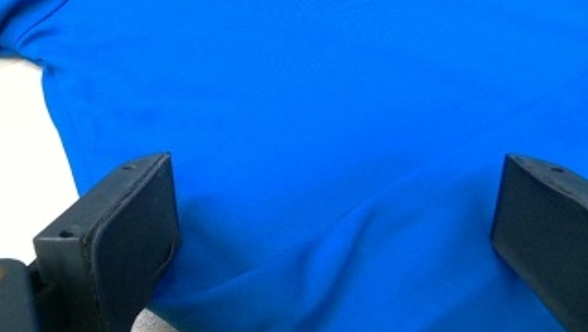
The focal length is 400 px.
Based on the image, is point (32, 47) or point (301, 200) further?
point (32, 47)

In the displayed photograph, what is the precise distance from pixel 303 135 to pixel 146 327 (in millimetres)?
60

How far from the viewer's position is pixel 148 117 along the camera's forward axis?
11.3cm

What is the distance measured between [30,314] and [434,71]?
0.376ft

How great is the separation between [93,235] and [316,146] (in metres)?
0.06

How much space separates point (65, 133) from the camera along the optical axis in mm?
117

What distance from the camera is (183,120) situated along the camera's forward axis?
111mm

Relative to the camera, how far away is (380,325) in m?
0.09

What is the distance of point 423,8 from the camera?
140mm

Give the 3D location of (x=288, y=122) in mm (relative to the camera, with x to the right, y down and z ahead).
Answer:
(-1, -12, 110)

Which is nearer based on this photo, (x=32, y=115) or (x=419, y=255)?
(x=419, y=255)

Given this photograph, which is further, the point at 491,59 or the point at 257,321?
the point at 491,59

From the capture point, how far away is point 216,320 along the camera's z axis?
0.278ft

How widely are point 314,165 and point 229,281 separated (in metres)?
0.04

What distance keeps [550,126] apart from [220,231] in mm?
97

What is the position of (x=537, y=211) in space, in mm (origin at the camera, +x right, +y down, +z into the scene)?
(47, 9, 76)

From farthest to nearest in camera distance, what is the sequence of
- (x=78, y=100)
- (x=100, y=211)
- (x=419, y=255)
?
(x=78, y=100), (x=419, y=255), (x=100, y=211)

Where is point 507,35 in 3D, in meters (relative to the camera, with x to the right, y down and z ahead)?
(0.074, -0.045, 0.135)

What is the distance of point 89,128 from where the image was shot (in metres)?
0.11

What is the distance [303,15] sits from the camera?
13.6cm

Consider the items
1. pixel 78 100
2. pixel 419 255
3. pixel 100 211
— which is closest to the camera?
pixel 100 211

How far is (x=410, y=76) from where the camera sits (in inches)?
4.72

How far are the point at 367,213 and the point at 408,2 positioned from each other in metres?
0.09
